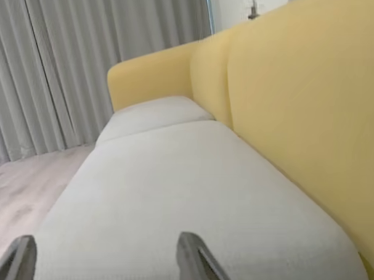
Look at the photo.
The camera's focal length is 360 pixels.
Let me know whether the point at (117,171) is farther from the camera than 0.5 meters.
yes
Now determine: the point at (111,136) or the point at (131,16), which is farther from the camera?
point at (131,16)
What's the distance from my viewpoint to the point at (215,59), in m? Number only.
1.67
